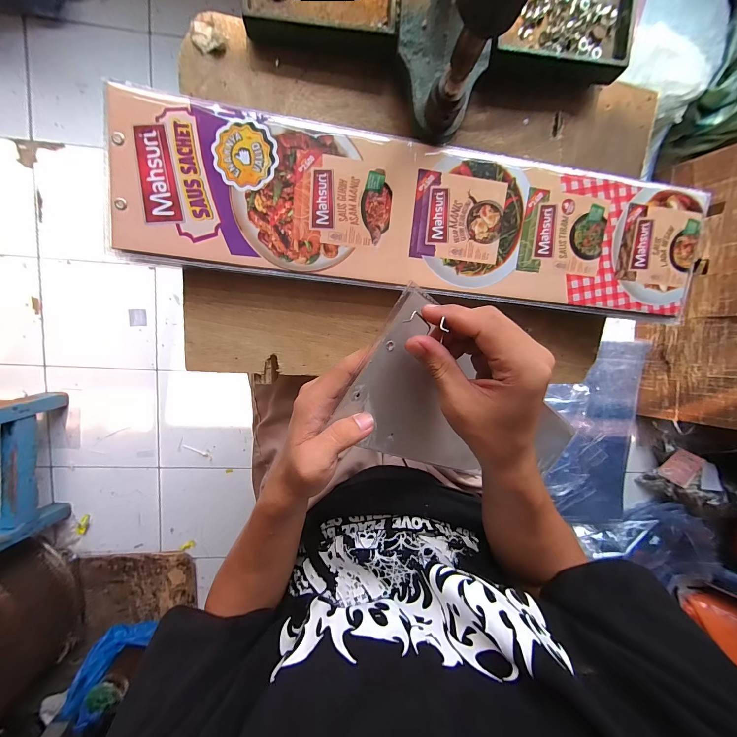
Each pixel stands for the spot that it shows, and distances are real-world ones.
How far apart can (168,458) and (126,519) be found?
27.7 centimetres

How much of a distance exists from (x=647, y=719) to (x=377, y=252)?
37.2 centimetres

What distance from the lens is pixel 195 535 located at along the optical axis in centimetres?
107.5

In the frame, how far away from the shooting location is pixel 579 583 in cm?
28.8

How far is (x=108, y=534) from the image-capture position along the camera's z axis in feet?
3.532

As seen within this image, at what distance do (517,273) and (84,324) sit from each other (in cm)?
124.2

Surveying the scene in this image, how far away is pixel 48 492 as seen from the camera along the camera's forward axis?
1.023m

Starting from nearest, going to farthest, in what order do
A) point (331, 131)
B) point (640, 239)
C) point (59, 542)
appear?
1. point (331, 131)
2. point (640, 239)
3. point (59, 542)

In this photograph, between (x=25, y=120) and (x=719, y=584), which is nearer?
(x=25, y=120)

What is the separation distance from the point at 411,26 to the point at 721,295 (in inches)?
48.07

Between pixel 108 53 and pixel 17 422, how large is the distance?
3.769 ft

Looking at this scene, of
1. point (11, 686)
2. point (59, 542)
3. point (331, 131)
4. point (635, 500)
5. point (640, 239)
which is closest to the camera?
point (331, 131)

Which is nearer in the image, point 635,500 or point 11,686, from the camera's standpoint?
point 11,686

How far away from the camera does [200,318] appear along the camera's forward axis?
31.6cm

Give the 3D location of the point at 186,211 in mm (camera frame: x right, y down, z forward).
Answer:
(-160, -138, 275)

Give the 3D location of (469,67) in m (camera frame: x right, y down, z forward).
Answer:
(0.073, -0.218, 0.227)

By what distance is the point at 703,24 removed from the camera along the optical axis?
0.761 meters

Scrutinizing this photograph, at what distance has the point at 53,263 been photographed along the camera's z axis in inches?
38.13

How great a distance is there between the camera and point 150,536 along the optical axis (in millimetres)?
1090

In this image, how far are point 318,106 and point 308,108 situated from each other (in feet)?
0.033

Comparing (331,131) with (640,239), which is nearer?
(331,131)

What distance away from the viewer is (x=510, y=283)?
0.320 metres

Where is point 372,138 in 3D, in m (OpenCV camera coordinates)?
(0.003, -0.211, 0.286)
